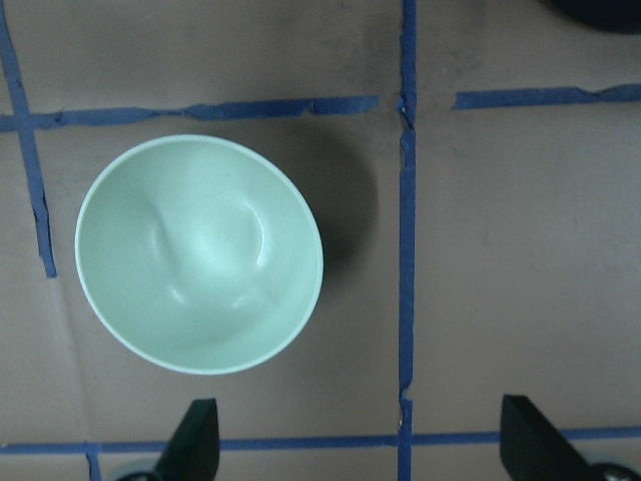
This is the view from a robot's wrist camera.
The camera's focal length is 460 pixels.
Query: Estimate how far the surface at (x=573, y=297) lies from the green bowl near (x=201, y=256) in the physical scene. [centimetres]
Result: I get 24.8cm.
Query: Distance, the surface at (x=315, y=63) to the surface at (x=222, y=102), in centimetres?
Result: That's roughly 6.0cm.
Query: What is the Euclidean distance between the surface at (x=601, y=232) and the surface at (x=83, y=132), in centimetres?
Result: That's roughly 33.2cm.
